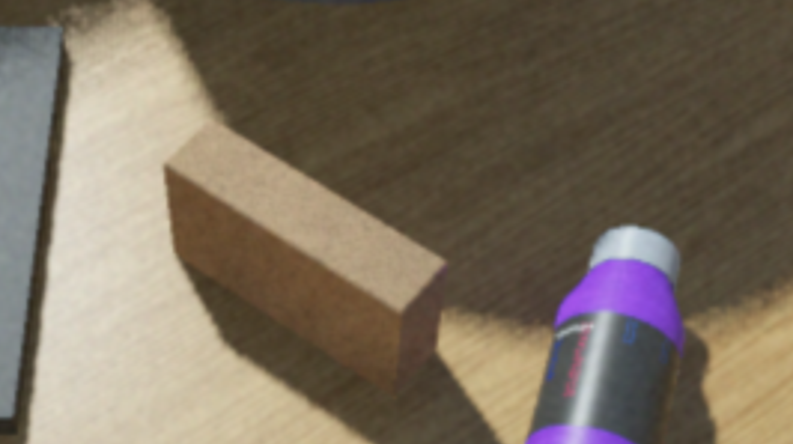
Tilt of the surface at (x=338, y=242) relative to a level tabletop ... 0°
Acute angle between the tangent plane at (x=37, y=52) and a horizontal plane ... 0°
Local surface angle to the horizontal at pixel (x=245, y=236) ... 89°
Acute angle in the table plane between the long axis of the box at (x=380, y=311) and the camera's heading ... 57°
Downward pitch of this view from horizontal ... 52°
